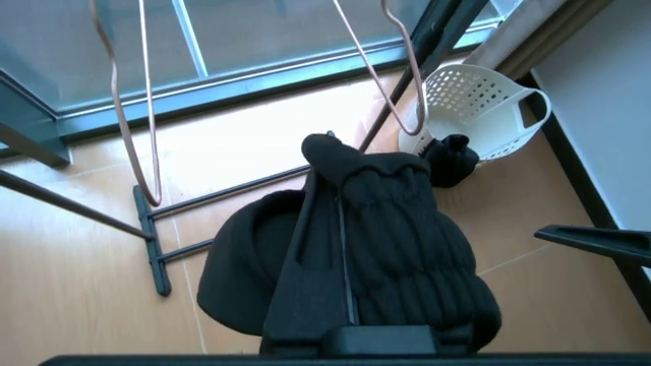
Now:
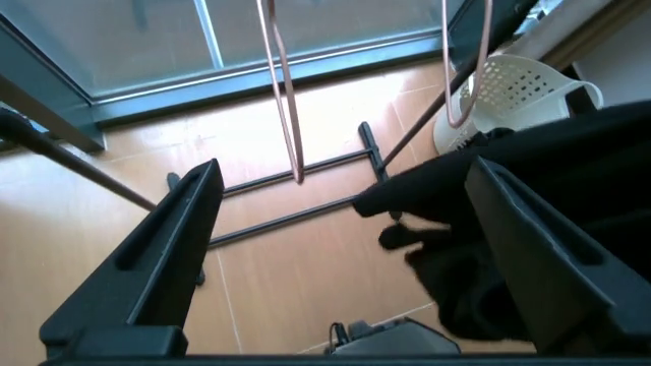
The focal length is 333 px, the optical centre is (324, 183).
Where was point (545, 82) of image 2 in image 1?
[500, 90]
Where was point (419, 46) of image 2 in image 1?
[383, 56]
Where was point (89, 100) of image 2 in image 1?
[53, 114]
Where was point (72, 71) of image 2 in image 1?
[34, 87]
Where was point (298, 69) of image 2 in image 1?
[268, 80]
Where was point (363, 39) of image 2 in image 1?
[328, 50]
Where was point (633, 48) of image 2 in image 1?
[582, 56]
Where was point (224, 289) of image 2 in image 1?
[191, 298]
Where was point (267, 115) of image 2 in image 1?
[234, 126]
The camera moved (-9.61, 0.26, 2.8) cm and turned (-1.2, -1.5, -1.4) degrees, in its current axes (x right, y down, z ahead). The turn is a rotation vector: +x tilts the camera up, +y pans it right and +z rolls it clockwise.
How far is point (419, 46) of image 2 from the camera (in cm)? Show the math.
Same point in image 1: (383, 56)
Lens distortion: small
Without the rotation = (383, 56) rotated by (1.2, 1.5, 1.4) degrees = (396, 49)
Disparity in x = 396 - 419 = -23 px
Pixels from centre = 396 - 324 = 72 px
Depth = (focal length · move right - pixels from centre · move ahead) / disparity = (333 · (-9.61) - 72 · 2.8) / (-23) = (-3200.13 - 201.6) / (-23) = -3401.73 / (-23) = 147.9 cm
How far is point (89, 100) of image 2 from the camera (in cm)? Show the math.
Same point in image 1: (53, 114)
Lens distortion: small
Without the rotation = (53, 114) rotated by (1.2, 1.5, 1.4) degrees = (68, 102)
Disparity in x = 68 - 89 = -21 px
Pixels from centre = 68 - 324 = -256 px
Depth = (focal length · move right - pixels from centre · move ahead) / disparity = (333 · (-9.61) - (-256) · 2.8) / (-21) = (-3200.13 - (-716.8)) / (-21) = -2483.33 / (-21) = 118.3 cm
